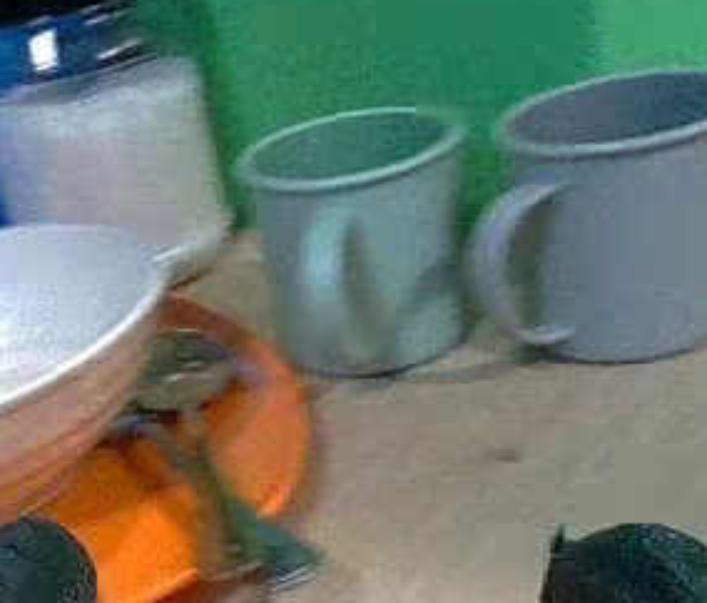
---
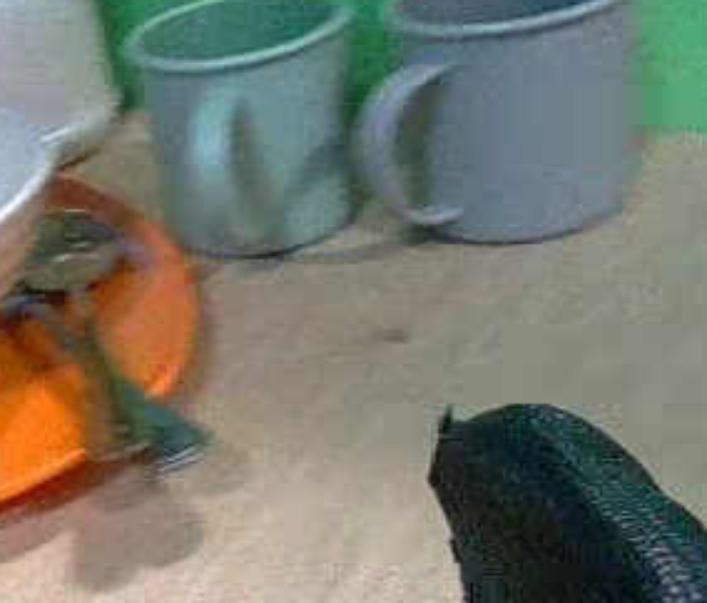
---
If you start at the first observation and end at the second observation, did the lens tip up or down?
down
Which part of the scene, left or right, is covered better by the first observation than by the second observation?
left
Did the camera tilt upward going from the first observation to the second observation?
no
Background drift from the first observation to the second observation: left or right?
left
